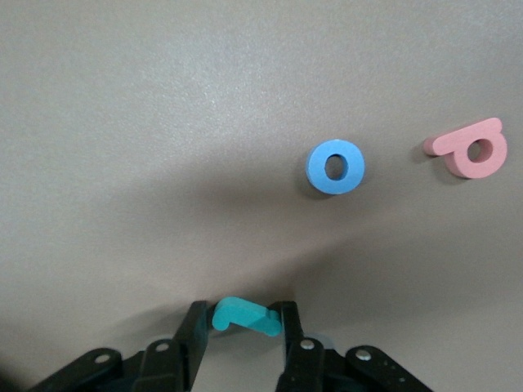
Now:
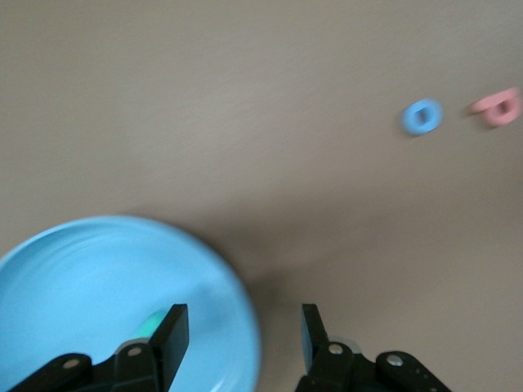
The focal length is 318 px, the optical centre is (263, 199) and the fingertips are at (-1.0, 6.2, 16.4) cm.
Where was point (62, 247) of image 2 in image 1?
out of view
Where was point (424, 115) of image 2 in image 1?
[339, 165]
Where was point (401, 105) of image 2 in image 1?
[302, 147]
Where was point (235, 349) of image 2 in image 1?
out of view
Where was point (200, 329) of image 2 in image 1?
out of view
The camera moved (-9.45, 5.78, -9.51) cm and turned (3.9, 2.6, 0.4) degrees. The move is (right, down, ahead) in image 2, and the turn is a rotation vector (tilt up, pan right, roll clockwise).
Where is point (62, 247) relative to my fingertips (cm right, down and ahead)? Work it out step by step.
Match in image 1: out of view, so can't triangulate
Depth by eye ≈ 22.2 cm
Right of the camera ≈ -14.2 cm
Down from the camera ≈ 3.4 cm
From the fingertips = (right, down, depth) - fingertips = (-14.2, 3.4, 22.2) - (-1.0, 6.2, 16.4) = (-13.2, -2.8, 5.8) cm
Would closing now pinch that exact spot? no
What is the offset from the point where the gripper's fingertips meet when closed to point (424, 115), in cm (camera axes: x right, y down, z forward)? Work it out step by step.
Match in image 1: (339, 165)
Lens distortion: small
Corrected for the turn = (339, 165) rotated by (-3.9, -2.6, -0.4) degrees = (323, 187)
Shift in x = 323 - 424 = -101 px
Pixels from centre = 323 - 263 = 60 px
Depth = (focal length · move right - pixels from centre · move ahead) / shift = (318 · (-9.45) - 60 · (-9.51)) / (-101) = (-3005.1 - (-570.6)) / (-101) = -2434.5 / (-101) = 24.1 cm
Right of the camera ≈ 12.3 cm
Down from the camera ≈ -6.5 cm
From the fingertips = (right, down, depth) - fingertips = (12.3, -6.5, 24.1) - (-1.0, 6.2, 16.4) = (13.3, -12.7, 7.7) cm
Would closing now pinch that exact spot? no
